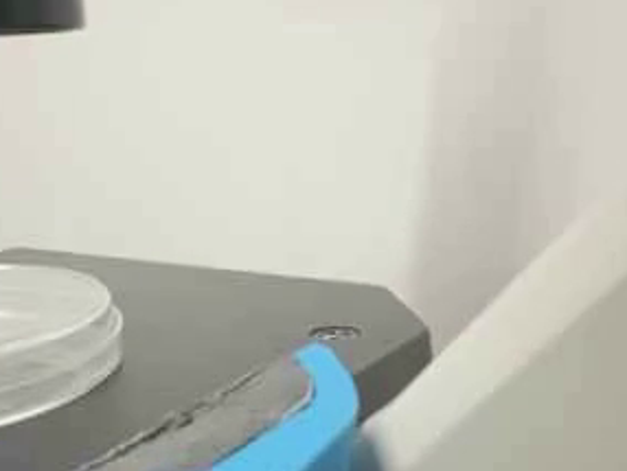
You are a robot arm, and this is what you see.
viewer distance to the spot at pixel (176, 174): 54 cm
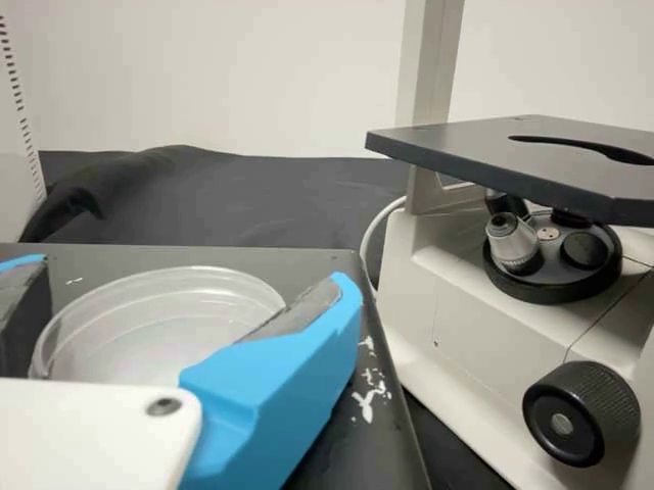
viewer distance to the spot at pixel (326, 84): 120 cm
